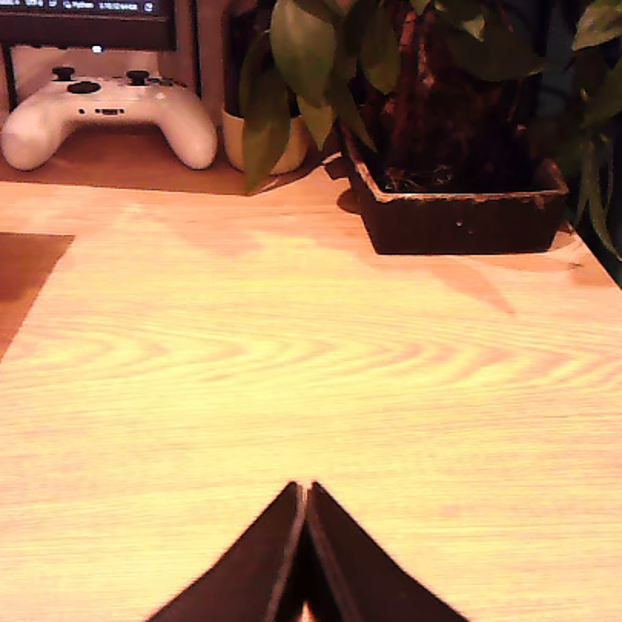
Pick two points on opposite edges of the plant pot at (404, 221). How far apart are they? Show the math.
Actual size ≈ 13.1 cm
Edge pixels: (353, 189), (563, 222)
Apparent size = sqrt((563 - 353)^2 + (222 - 189)^2) = 213 px
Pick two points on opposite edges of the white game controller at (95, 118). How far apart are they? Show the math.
Actual size ≈ 14.5 cm
Edge pixels: (8, 119), (209, 117)
Apparent size = sqrt((209 - 8)^2 + (119 - 117)^2) = 201 px
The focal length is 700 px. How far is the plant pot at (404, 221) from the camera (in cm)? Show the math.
Distance = focal length * actual size / apparent size = 700 * 13.1 / 213 = 43.1 cm
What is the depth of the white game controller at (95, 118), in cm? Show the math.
Distance = focal length * actual size / apparent size = 700 * 14.5 / 201 = 50.5 cm
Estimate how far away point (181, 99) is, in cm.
52.9
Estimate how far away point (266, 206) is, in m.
0.489
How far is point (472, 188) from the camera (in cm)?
48.4
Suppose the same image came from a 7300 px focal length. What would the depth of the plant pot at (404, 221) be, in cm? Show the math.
Distance = focal length * actual size / apparent size = 7300 * 13.1 / 213 = 449.0 cm
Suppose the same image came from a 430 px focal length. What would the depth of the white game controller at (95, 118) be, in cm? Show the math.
Distance = focal length * actual size / apparent size = 430 * 14.5 / 201 = 31.0 cm
